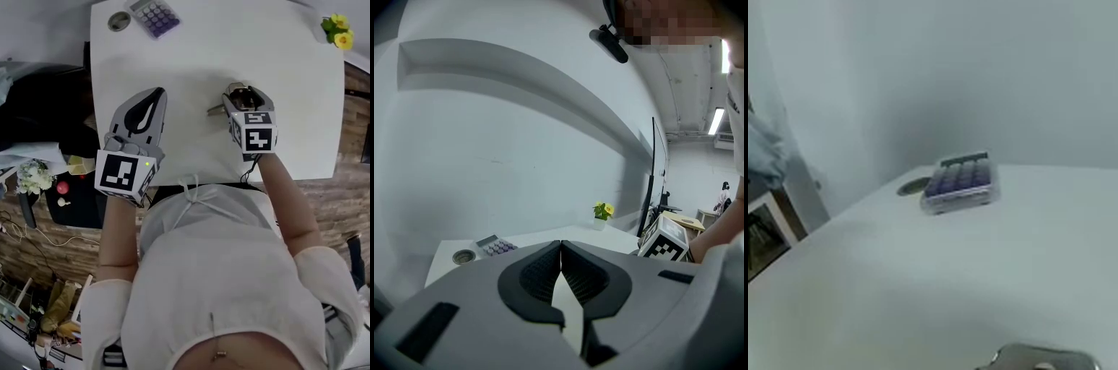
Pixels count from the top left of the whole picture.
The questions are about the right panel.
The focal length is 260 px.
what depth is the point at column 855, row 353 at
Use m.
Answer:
0.165 m.
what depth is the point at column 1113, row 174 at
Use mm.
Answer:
290 mm.
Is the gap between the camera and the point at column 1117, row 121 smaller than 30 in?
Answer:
Yes.
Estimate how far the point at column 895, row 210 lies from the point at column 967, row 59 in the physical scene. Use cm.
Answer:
33.8 cm.
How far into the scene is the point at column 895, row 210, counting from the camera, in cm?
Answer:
37.4 cm.
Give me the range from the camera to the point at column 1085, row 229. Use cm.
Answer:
20.0 cm.
